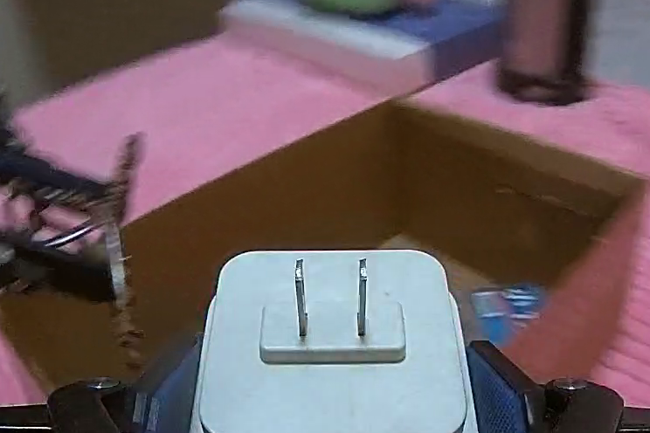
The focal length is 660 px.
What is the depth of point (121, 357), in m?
0.366
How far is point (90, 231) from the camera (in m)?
0.219
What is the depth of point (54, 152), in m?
0.701
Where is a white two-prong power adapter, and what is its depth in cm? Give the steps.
Position in the image: (332, 380)
Edge pixels: (196, 384), (470, 381)
Span in pixels = √((470 − 196)² + (384 − 381)²) = 274 px
Physical span ≈ 4.7 cm
Depth = focal length × physical span ÷ span in pixels = 660 × 4.7 ÷ 274 = 11.3 cm
